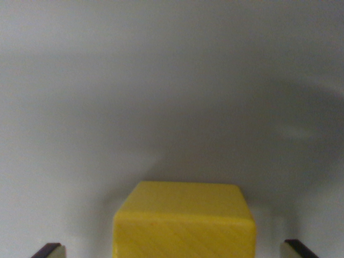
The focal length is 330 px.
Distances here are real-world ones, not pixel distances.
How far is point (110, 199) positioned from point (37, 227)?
3.5 centimetres

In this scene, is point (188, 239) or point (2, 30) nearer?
point (188, 239)

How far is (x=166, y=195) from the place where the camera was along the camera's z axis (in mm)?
124

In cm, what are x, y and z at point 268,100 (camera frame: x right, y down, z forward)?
(3.8, -1.3, 13.4)

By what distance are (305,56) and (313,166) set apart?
44mm

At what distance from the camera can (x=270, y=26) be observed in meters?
0.131

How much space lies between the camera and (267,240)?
0.141 metres

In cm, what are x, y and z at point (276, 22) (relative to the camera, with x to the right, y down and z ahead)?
(4.0, -4.3, 13.0)

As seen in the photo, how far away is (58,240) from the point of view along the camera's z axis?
0.145 meters

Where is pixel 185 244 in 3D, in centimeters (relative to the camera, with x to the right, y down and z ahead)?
(0.4, 3.5, 10.4)

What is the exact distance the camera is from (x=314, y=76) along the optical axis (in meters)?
0.132

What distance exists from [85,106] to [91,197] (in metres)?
0.039

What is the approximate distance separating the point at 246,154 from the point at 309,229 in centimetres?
4.1

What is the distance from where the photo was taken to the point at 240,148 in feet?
0.447

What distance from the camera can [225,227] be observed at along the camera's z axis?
0.337ft

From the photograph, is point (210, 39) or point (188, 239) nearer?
point (188, 239)

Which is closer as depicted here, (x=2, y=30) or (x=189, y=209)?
(x=189, y=209)

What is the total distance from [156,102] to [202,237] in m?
0.059

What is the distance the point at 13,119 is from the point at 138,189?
62mm

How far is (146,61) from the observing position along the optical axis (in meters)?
0.135

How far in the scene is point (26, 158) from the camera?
0.142m
